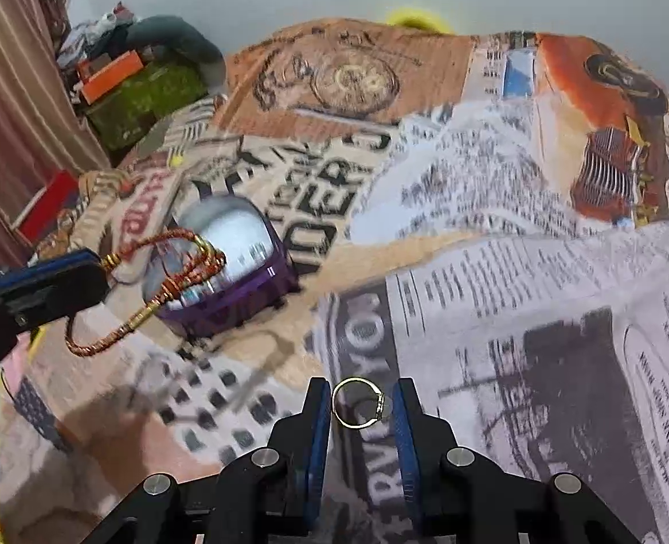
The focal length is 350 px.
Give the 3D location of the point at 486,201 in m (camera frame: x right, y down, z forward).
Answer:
(0.089, -0.043, 0.192)

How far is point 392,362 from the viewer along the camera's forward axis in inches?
5.53

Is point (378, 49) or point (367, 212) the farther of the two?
point (378, 49)

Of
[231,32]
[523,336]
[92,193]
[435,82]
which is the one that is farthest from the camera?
[231,32]

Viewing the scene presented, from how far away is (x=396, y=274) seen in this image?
17.3 centimetres

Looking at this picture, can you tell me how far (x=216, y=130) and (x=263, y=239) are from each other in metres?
0.348

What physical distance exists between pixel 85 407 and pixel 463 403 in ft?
0.784

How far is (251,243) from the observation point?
22.8cm

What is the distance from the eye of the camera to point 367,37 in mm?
516

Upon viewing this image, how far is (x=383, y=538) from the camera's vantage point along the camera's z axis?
9.4cm

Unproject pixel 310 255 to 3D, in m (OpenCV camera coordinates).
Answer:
(-0.016, -0.011, 0.234)

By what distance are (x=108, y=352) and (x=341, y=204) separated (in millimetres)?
205

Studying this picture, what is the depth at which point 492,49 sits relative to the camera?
0.521 m

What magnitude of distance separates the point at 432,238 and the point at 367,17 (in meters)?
1.299

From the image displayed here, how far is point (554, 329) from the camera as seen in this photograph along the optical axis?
13.8cm

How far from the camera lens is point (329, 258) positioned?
22.6 centimetres

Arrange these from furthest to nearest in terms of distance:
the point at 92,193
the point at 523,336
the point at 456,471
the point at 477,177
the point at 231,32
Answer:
the point at 231,32 → the point at 92,193 → the point at 477,177 → the point at 523,336 → the point at 456,471

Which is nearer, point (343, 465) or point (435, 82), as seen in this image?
point (343, 465)

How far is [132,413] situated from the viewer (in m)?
0.184

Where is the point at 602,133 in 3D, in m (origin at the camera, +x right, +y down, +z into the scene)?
(0.318, -0.177, 0.313)

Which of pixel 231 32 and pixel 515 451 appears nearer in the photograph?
pixel 515 451

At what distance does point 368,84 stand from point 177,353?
1.469 feet

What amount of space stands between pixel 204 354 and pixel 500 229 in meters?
0.188
